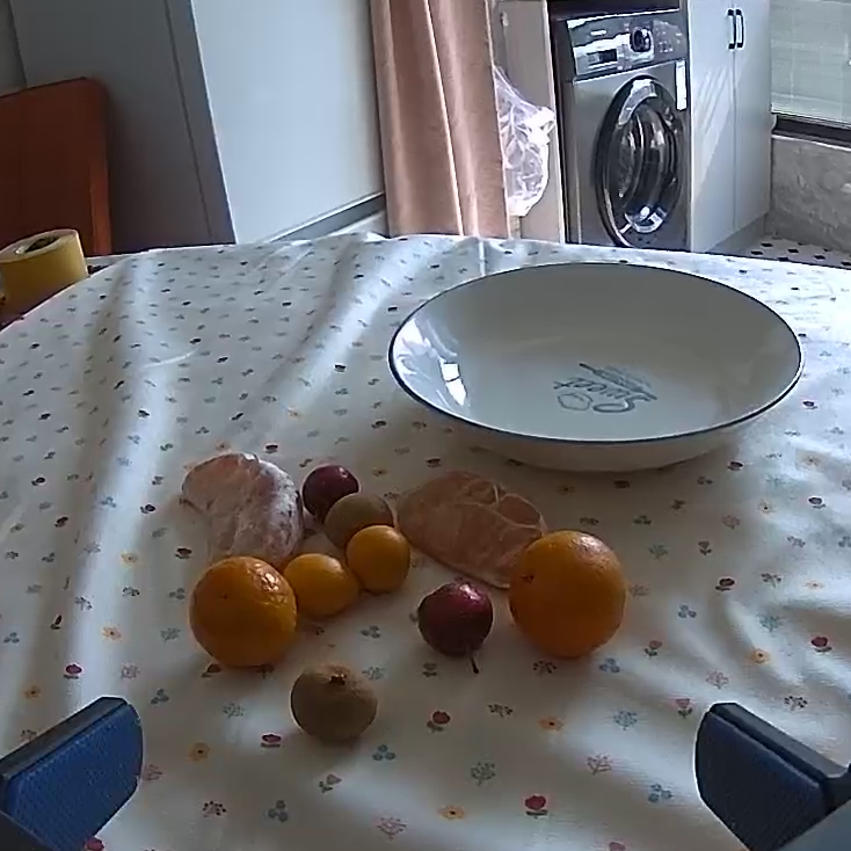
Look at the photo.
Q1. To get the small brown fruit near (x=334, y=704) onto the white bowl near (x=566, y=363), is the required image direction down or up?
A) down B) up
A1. B

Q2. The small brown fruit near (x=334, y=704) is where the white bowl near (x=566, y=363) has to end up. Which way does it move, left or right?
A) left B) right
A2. A

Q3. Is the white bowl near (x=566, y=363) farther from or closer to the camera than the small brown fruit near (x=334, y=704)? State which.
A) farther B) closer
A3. A

